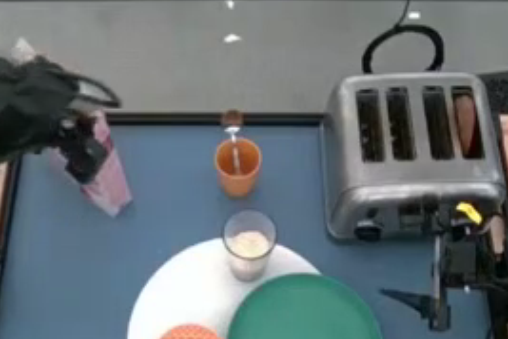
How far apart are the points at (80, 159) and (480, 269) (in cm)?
56.7
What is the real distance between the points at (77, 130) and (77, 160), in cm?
3.7
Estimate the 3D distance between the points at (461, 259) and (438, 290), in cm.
8.3
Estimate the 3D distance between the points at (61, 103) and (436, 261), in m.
0.579
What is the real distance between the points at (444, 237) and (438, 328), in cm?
13.9
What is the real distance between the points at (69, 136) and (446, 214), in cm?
53.8
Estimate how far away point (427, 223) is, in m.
0.886
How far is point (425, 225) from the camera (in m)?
0.888
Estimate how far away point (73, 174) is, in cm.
72.6
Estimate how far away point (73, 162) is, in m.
0.720
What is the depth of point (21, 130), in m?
0.603
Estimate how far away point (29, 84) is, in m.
0.592
